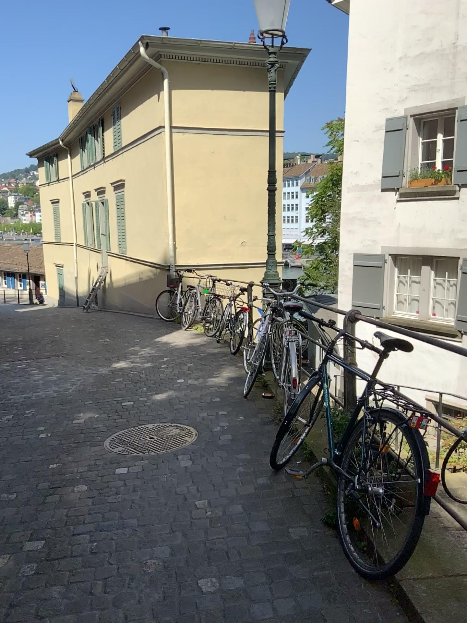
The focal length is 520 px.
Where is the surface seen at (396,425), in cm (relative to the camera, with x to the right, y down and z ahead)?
(71, 51, 227)

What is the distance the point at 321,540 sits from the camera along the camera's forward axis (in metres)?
2.48

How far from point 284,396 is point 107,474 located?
5.38 ft

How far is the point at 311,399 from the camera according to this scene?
11.3 ft

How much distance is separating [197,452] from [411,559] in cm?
175

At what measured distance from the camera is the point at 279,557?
236cm

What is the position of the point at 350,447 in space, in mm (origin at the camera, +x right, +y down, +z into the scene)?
(573, 683, 2572)

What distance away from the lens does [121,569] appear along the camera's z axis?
7.65 ft

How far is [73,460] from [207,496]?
117 centimetres

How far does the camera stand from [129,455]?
12.0 feet

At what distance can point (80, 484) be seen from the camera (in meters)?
3.23

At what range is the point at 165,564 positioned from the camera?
7.72 feet

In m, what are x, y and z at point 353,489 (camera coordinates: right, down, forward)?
(0.56, 0.86, 2.48)

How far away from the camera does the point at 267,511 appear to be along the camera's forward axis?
2775 millimetres

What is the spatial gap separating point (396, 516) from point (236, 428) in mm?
1798

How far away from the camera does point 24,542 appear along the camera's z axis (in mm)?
2604
